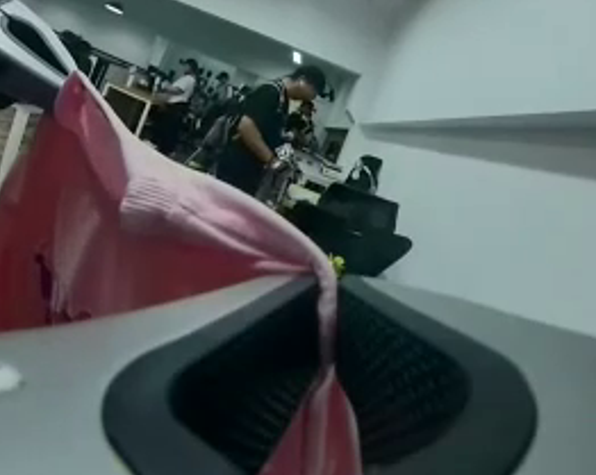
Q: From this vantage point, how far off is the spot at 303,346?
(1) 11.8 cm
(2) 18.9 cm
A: 1
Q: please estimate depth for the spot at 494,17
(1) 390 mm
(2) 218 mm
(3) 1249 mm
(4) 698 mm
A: 3
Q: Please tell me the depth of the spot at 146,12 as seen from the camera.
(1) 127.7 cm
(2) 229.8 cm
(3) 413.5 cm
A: 3
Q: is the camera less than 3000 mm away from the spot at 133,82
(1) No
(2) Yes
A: 1
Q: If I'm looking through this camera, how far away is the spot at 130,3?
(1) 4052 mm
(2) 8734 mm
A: 1
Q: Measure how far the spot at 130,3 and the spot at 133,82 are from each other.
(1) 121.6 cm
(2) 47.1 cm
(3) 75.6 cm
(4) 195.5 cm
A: 1
